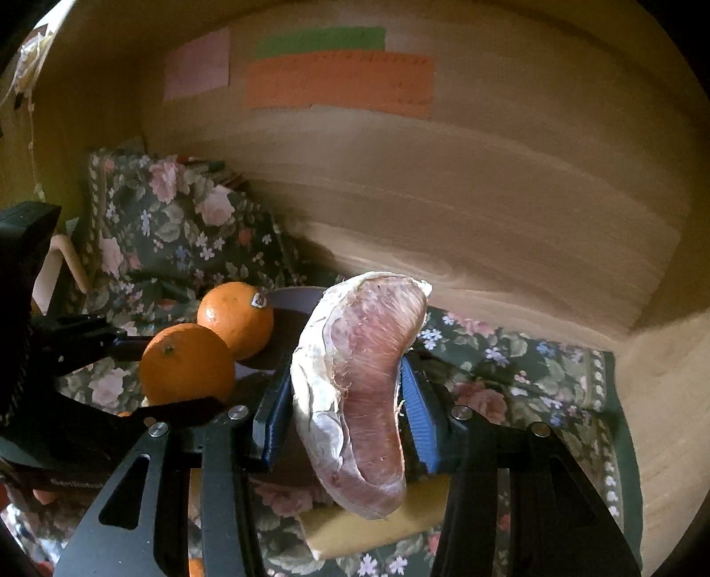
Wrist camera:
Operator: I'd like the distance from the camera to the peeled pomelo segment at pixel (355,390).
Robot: 96 mm.
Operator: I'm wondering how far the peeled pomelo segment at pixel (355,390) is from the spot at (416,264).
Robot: 219 mm.
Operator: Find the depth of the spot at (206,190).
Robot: 241 mm.
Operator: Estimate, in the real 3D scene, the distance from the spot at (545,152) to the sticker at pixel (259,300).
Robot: 279 mm.
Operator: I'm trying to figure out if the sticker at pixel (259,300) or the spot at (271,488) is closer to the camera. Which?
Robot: The spot at (271,488).
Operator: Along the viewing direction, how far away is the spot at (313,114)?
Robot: 234 mm.
